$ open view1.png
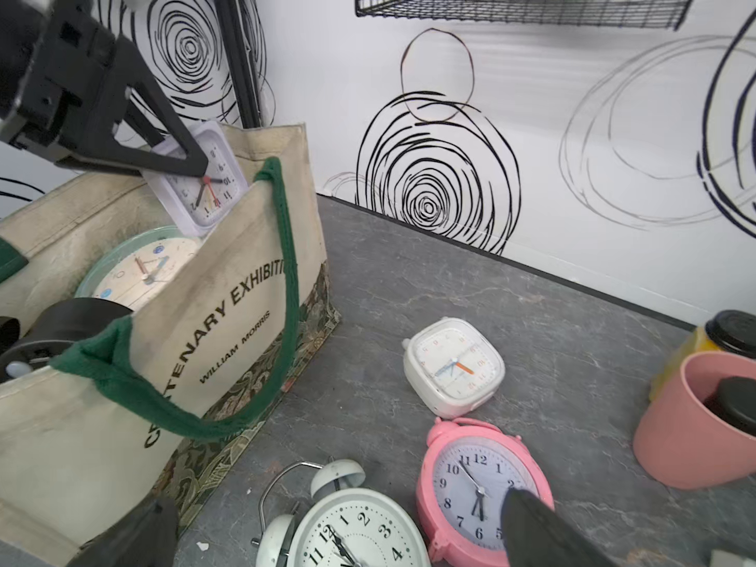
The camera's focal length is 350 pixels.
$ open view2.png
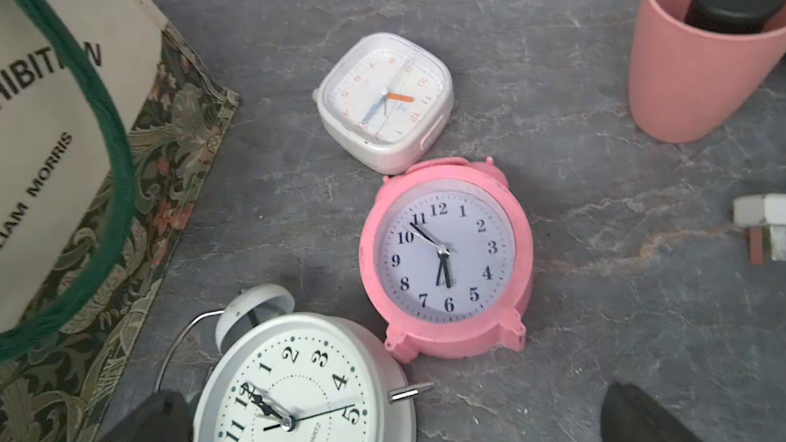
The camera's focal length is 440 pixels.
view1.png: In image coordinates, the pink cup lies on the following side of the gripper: right.
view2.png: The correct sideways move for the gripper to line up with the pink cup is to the right.
